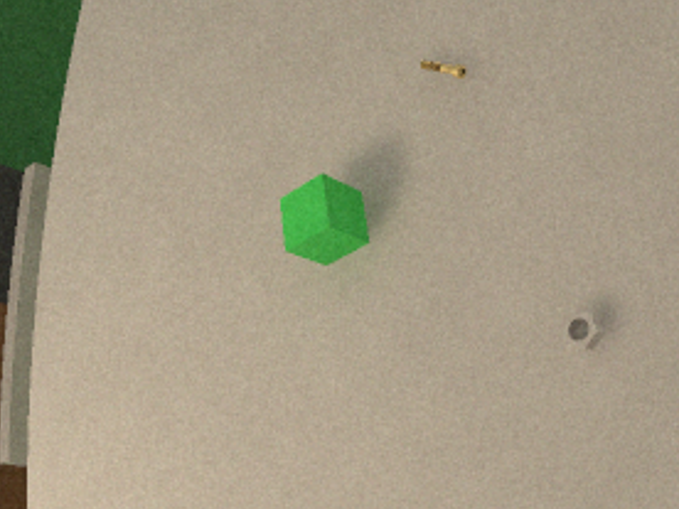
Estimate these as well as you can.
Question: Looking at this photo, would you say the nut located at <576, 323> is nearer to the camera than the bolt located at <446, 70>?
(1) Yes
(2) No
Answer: 1

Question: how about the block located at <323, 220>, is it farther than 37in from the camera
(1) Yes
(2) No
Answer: 2

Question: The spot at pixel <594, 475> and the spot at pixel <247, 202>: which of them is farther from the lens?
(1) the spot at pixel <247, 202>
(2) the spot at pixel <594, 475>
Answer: 1

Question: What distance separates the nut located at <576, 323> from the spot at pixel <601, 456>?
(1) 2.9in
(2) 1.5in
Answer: 1

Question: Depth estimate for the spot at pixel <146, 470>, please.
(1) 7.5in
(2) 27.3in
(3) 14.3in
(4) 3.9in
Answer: 2

